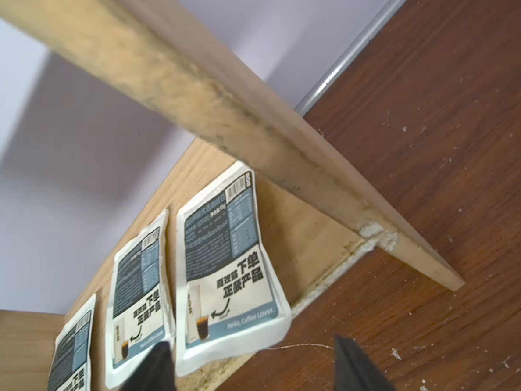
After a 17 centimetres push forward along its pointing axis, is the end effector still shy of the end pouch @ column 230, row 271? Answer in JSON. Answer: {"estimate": false}
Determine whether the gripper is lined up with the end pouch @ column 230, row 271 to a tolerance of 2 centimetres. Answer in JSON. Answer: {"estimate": false}
